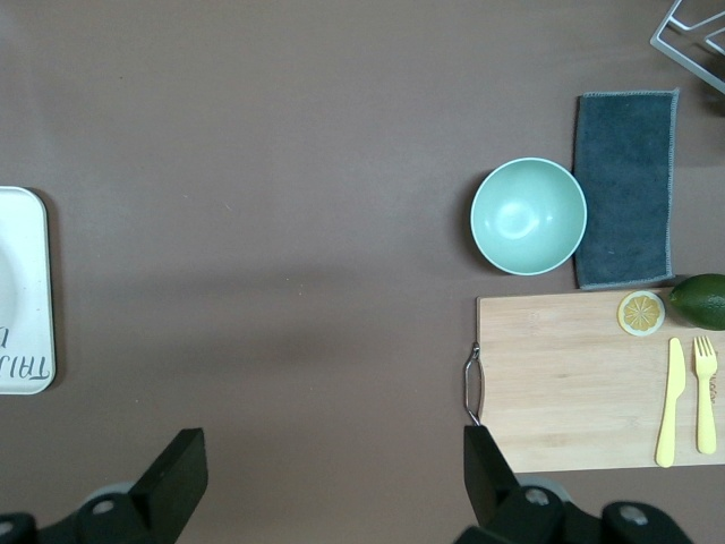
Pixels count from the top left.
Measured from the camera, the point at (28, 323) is 559mm away.
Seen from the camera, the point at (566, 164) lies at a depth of 542mm.
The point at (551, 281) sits 559mm from the camera.
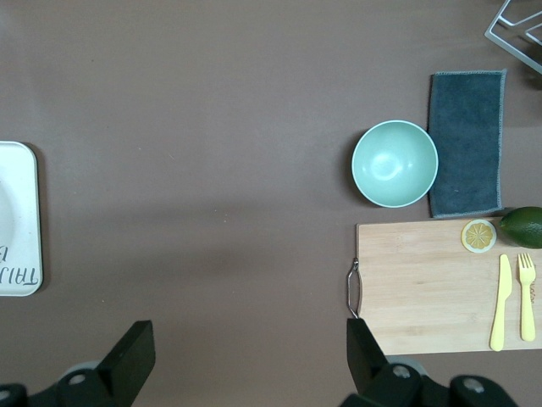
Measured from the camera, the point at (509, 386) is 585mm away.
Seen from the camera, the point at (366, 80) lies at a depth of 538mm.
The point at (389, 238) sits 554mm from the camera.
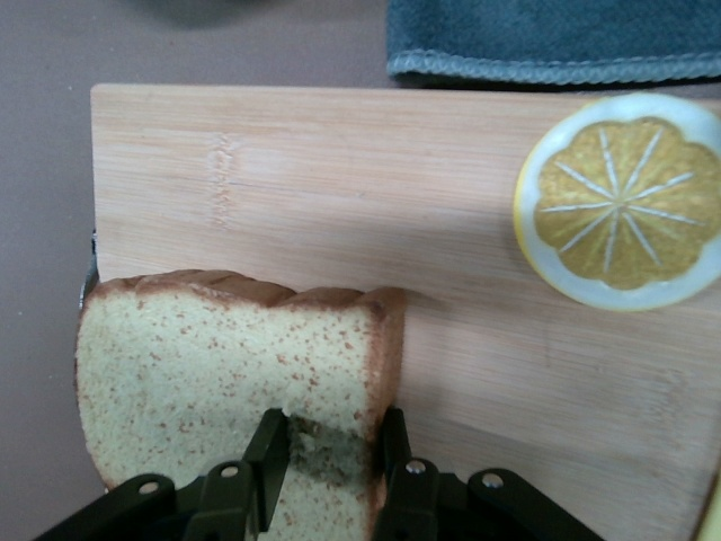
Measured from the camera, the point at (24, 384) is 250mm away.
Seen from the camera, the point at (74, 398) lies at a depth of 236mm.
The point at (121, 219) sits 189mm from the camera.
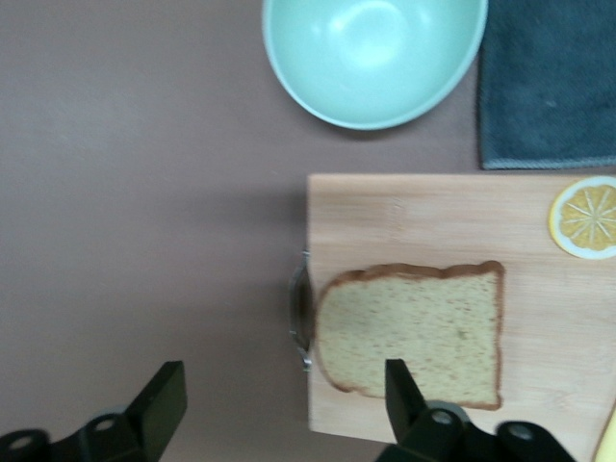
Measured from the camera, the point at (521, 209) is 268mm away.
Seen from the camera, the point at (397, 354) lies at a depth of 296mm.
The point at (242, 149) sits 314mm from the camera.
